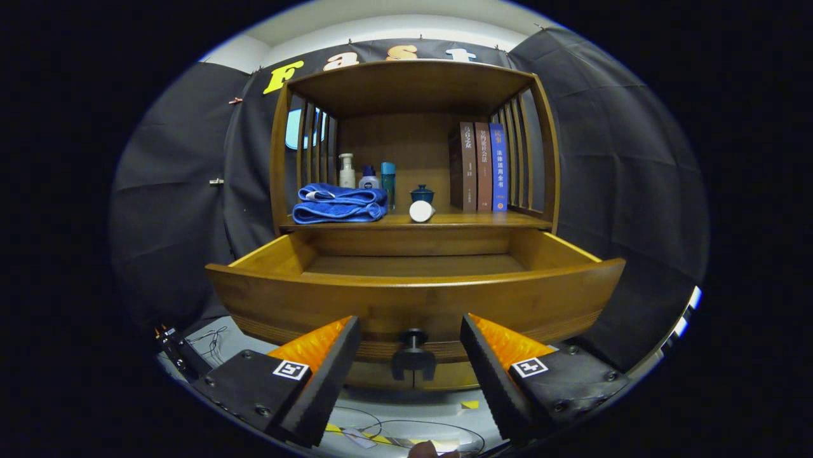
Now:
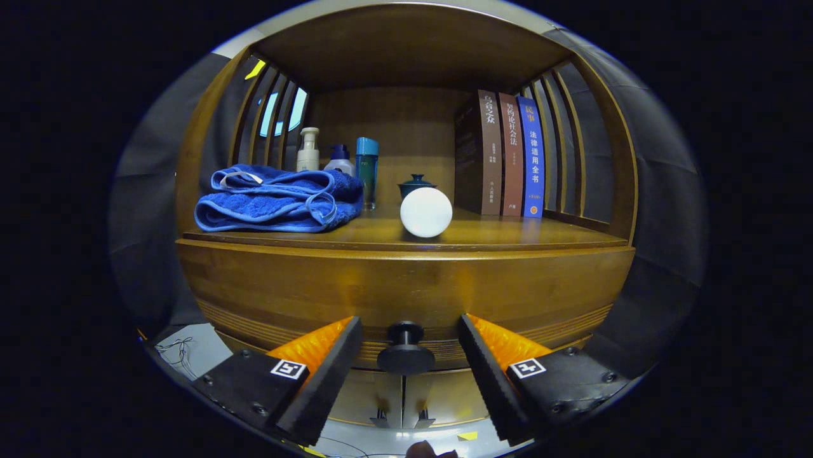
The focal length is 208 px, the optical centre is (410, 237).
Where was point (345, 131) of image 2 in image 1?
[369, 151]
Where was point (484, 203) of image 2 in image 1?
[465, 203]
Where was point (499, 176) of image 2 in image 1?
[474, 184]
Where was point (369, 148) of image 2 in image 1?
[390, 169]
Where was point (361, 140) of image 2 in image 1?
[384, 164]
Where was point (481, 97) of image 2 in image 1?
[462, 128]
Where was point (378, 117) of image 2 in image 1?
[392, 140]
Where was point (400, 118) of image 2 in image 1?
[408, 140]
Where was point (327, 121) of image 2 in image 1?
[354, 142]
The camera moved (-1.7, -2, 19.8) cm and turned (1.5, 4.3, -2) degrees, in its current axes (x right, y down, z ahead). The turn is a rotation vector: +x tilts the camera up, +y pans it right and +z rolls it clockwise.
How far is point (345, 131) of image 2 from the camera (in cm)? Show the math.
Match in image 1: (369, 151)
Lens distortion: too large to triangulate
Estimated depth ≈ 42.7 cm
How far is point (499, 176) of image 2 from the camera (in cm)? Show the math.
Match in image 1: (474, 184)
Lens distortion: too large to triangulate
Estimated depth ≈ 29.6 cm
